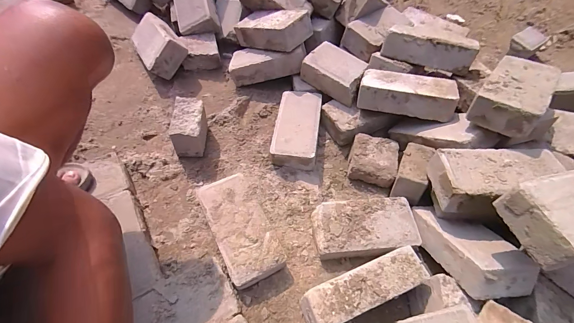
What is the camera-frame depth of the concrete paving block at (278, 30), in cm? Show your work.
Edge pixels: (235, 32), (313, 29)
True span parallel to the image plane ≈ 21.4 cm
Span in the image = √((313 - 235)² + (32 - 29)²) = 78 px
Focal length ≈ 280 px
Depth = focal length · true span / span in the image = 280 · 21.4 / 78 = 76.8 cm
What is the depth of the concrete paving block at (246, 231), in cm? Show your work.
Edge pixels: (222, 178), (263, 279)
True span parallel to the image plane ≈ 21.9 cm
Span in the image = √((263 - 222)² + (279 - 178)²) = 109 px
Depth = focal length · true span / span in the image = 280 · 21.9 / 109 = 56.3 cm
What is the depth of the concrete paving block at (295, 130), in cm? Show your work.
Edge pixels: (299, 91), (291, 167)
True span parallel to the image plane ≈ 19.5 cm
Span in the image = √((299 - 291)² + (167 - 91)²) = 76 px
Depth = focal length · true span / span in the image = 280 · 19.5 / 76 = 71.8 cm
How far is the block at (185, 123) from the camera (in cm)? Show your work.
Edge pixels: (190, 97), (185, 157)
True span parallel to the image plane ≈ 14.2 cm
Span in the image = √((190 - 185)² + (157 - 97)²) = 60 px
Depth = focal length · true span / span in the image = 280 · 14.2 / 60 = 66.3 cm
